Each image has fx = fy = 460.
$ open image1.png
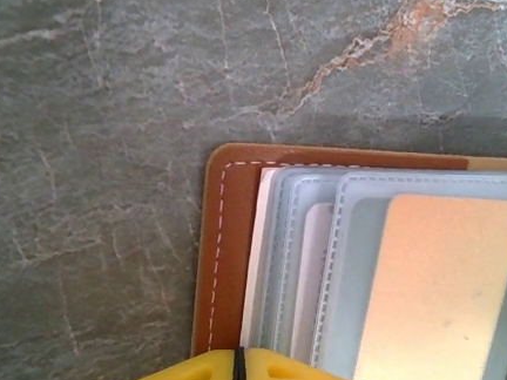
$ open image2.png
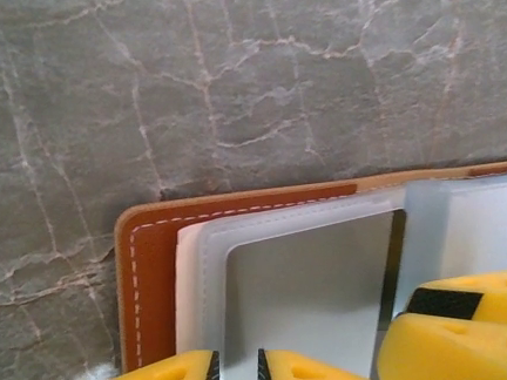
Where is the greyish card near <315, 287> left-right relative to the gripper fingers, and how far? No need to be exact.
2 centimeters to the right
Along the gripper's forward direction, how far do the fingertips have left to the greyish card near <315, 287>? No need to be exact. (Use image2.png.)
2 centimeters
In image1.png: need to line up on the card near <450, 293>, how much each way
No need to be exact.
5 centimeters to the right, 1 centimeter up
